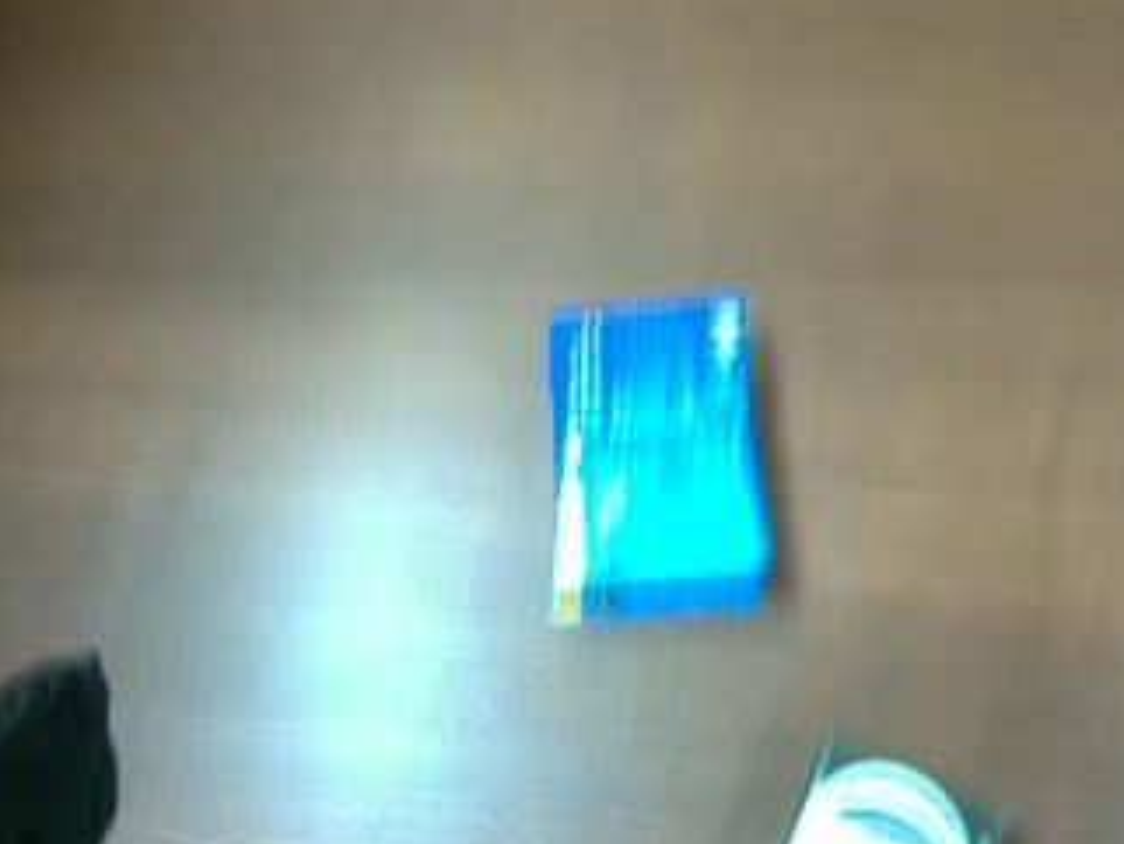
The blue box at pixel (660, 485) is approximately 80 mm in width.
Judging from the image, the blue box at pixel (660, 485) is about 126 mm long.
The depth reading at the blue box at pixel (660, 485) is 434 mm.
